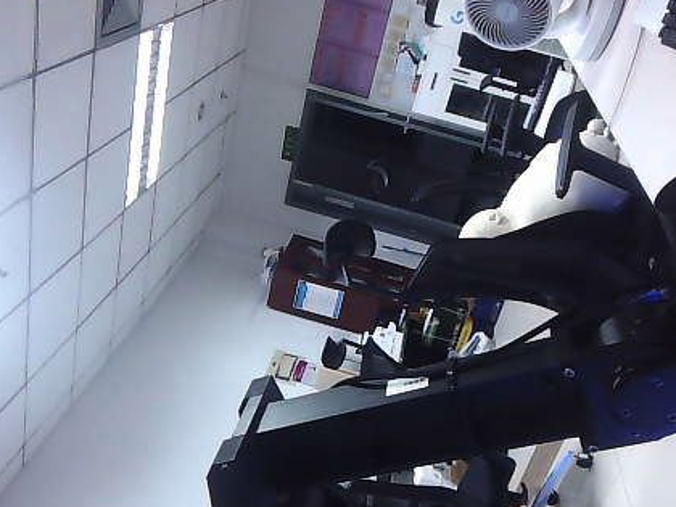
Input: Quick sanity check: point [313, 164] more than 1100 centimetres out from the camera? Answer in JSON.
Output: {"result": false}
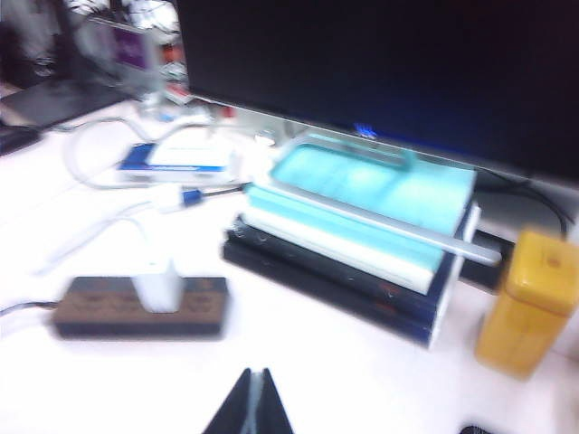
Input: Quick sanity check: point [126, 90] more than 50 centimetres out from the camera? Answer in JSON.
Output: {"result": true}
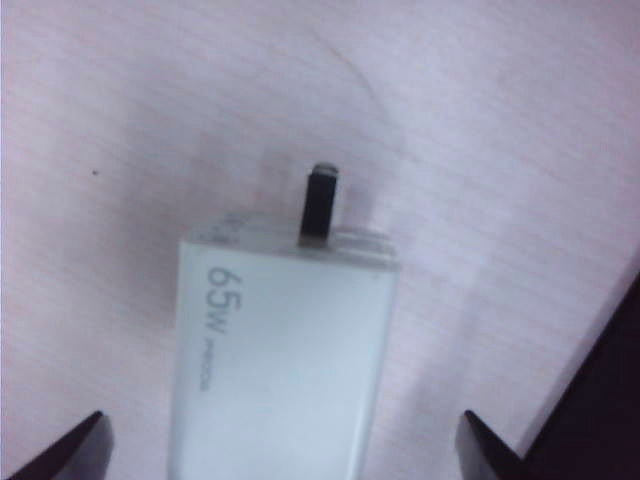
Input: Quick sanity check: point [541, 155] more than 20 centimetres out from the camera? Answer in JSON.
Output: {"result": false}
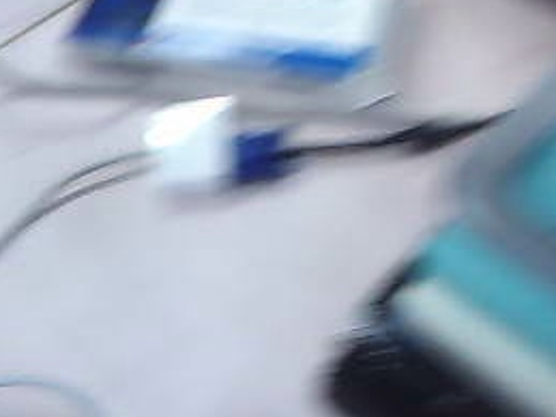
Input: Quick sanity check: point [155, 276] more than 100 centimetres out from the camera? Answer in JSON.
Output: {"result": false}
